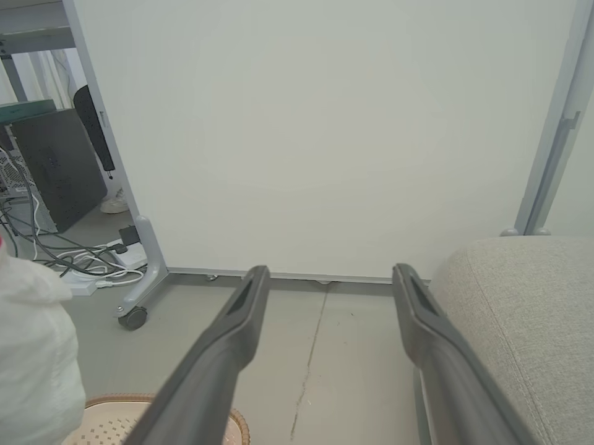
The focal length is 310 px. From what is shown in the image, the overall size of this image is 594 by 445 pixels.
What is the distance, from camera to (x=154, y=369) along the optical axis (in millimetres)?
694

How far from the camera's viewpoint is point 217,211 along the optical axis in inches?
31.69

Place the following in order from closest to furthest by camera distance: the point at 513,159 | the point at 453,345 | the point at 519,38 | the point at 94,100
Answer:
the point at 453,345, the point at 519,38, the point at 513,159, the point at 94,100

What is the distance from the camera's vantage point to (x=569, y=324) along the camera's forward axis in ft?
0.865

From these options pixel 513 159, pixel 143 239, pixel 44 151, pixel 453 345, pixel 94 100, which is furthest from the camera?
pixel 44 151

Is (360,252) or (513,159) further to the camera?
(360,252)

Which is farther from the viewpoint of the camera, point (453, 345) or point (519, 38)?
point (519, 38)

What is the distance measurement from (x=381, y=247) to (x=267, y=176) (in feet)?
1.103

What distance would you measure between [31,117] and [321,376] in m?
1.458

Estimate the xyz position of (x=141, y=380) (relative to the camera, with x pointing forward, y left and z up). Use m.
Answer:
(0.670, 0.326, -0.333)

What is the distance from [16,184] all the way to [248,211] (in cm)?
104.7

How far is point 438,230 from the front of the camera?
72.5 cm

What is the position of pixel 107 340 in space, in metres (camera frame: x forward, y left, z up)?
(0.787, 0.463, -0.289)

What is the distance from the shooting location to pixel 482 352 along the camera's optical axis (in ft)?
0.968

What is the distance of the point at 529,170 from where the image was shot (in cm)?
61.7

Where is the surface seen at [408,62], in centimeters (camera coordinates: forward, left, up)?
(56.7, -21.1, 30.6)

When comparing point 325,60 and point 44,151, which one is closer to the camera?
point 325,60

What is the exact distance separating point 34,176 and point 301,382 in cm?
128.2

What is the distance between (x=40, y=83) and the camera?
5.940 ft

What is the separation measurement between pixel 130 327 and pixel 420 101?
86.3 cm

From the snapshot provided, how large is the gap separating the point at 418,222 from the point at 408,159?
6.39 inches

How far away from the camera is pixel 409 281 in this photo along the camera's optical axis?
3.65 inches

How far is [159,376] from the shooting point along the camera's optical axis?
2.210ft
